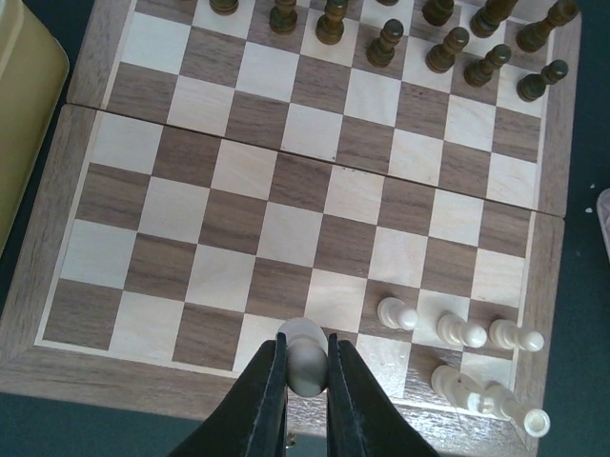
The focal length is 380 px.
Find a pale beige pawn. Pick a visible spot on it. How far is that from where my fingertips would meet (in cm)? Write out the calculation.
Where the fingertips would meet: pixel (308, 360), depth ≈ 9.6 cm
Pale beige pawn: pixel (507, 335), depth ≈ 19.8 cm
Forward = object depth − fingertip depth = 19.8 − 9.6 = 10.2 cm
Right of the fingertips ≈ 10.7 cm
Down from the fingertips ≈ 2.2 cm
Straight-line distance = √(forward² + right² + down²) = √(10.2² + 10.7² + 2.2²) = 14.9 cm
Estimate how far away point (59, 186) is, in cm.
18.5
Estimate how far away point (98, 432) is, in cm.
19.9
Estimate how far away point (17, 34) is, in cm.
17.0
